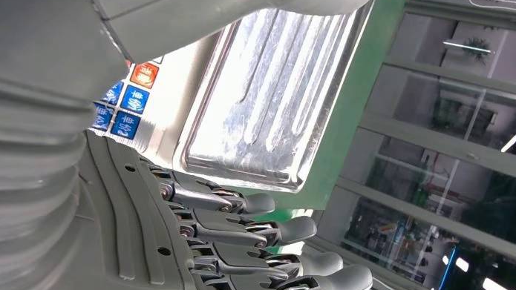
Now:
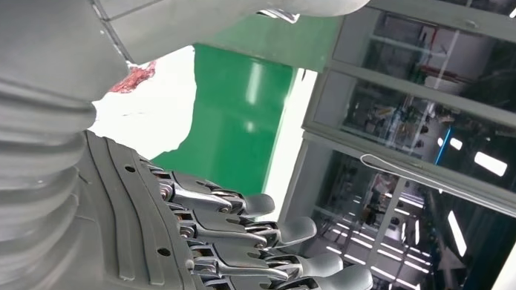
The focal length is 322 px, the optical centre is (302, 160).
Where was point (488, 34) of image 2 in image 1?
[486, 166]
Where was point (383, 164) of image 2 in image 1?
[384, 288]
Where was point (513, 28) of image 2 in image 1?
[510, 163]
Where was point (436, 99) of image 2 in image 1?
[439, 223]
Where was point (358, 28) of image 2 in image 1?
[364, 147]
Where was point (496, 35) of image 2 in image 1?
[494, 168]
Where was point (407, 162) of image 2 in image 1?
[409, 288]
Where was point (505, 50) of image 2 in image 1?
[505, 180]
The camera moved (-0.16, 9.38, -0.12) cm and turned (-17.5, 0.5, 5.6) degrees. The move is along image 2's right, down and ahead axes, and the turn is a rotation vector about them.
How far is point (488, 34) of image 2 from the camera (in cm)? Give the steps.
Match in image 1: (486, 166)
Lens distortion: small
With the camera's turn undone = (486, 166) rotated by (17.5, -0.5, -5.6) degrees = (486, 46)
Shift in y = 46 − 34 = 12 px
Pixels from centre = 46 − 160 = -114 px
Depth = (focal length × move down − pixels from centre × move ahead) ÷ shift = (322 × 9.38 − (-114) × (-0.12)) ÷ 12 = (3020.36 − 13.68) ÷ 12 = 3006.68 ÷ 12 = 250.6 cm
